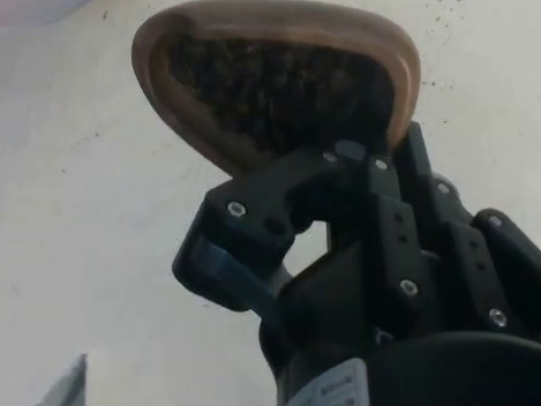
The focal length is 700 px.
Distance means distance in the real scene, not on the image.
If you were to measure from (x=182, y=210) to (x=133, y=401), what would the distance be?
249mm

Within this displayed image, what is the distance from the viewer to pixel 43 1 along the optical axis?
313mm

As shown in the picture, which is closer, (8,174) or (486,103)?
(8,174)

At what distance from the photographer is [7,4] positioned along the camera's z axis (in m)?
0.313

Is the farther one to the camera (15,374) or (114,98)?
(15,374)

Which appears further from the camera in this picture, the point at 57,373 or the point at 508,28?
the point at 57,373

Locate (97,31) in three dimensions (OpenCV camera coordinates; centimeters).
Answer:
(-9.0, -8.9, 37.6)

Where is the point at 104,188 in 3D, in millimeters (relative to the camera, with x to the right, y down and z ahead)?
(-106, -9, 454)

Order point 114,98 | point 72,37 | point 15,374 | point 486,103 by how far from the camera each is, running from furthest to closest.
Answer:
1. point 15,374
2. point 486,103
3. point 114,98
4. point 72,37

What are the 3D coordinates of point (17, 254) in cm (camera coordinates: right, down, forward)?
(-16.7, 3.4, 47.0)

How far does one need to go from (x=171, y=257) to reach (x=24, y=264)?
0.333 ft

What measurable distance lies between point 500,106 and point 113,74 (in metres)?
0.287

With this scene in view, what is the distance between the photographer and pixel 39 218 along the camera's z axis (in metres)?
0.454

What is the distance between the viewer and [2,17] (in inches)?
12.07

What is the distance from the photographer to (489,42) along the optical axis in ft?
1.555

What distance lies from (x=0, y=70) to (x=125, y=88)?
6.6cm

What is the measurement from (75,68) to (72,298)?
0.197 m

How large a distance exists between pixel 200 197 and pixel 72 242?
0.091 metres

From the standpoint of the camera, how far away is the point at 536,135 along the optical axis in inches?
22.18

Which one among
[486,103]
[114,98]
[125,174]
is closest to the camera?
[114,98]

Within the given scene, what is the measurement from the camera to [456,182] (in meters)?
0.572

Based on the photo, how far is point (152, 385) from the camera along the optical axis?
640 mm

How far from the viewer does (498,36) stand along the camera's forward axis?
473 mm
